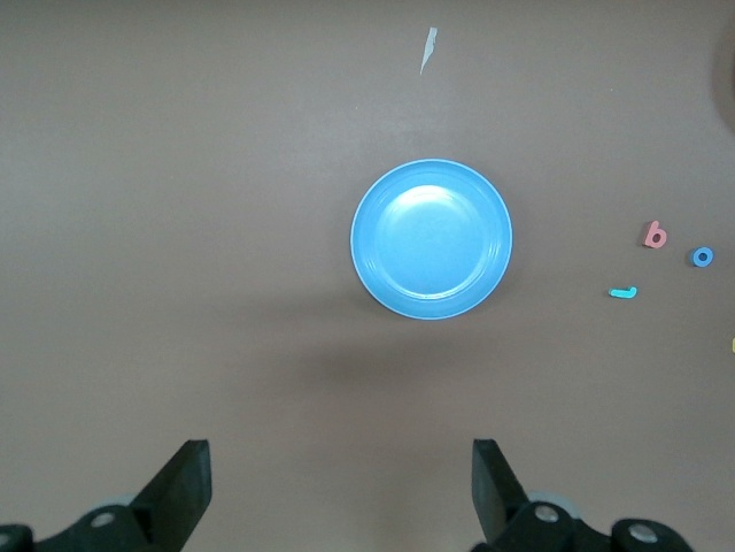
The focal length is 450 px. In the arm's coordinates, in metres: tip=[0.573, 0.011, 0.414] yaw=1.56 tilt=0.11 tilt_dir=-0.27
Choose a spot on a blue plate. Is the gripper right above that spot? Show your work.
Blue plate: at (432, 232)
Going straight down, the gripper lands at: (372, 267)
Gap right in the image ≈ 0.077 m
Gap up in the image ≈ 0.041 m
Image right, in the arm's axes = (cos(yaw), sin(yaw)) = (cos(1.56), sin(1.56)) = (0.011, 1.000)
Image up, in the arm's axes = (-sin(yaw), cos(yaw)) = (-1.000, 0.011)
Move = gap right * image right + gap up * image up = 0.077 * (0.011, 1.000) + 0.041 * (-1.000, 0.011) = (-0.040, 0.077) m
Target = tip + move = (0.573, 0.011) + (-0.040, 0.077) = (0.533, 0.088) m
Distance to move = sqrt((-0.040)^2 + 0.077^2) = 0.087 m
Lined up (within 0.02 m)? 0.087 >= 0.02, so no
